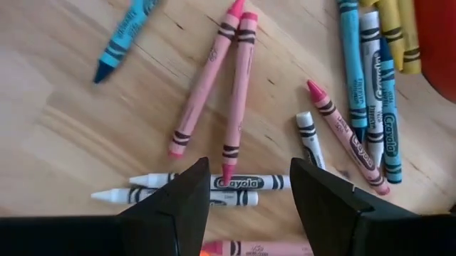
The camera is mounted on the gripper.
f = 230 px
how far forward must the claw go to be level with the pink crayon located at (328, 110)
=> About 0.034m, forward only.
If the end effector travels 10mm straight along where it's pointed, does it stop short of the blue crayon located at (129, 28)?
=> Yep.
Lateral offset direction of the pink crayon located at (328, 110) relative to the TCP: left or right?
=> right
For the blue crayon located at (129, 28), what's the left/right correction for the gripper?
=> 0.061m left, approximately.
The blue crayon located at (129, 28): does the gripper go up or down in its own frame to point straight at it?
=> Move the gripper up.
